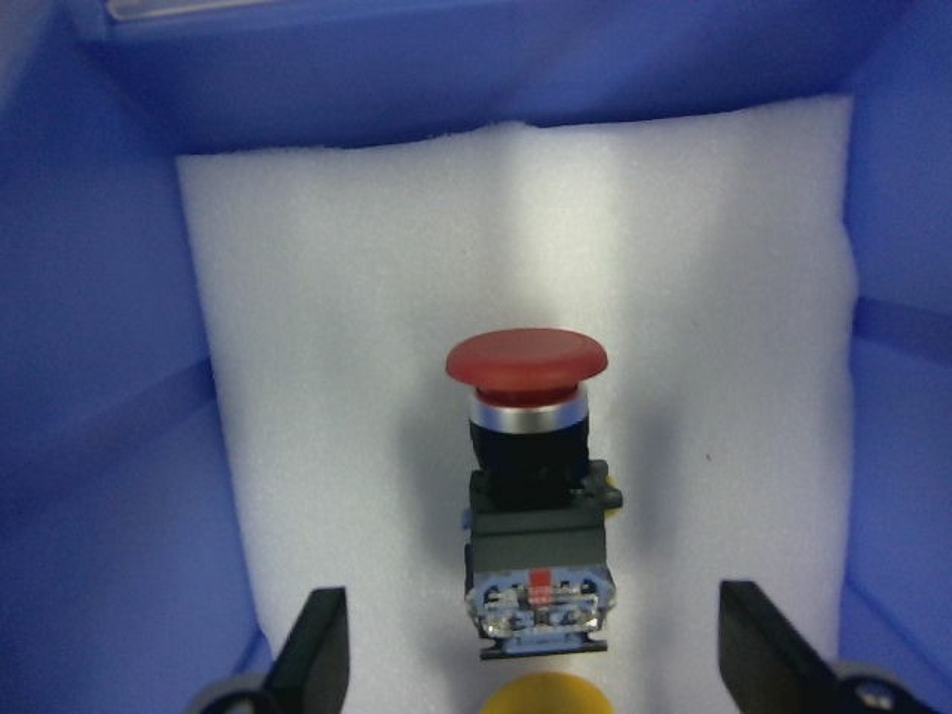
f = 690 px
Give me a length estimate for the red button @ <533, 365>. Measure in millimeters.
41
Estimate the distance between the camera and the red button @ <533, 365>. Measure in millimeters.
167
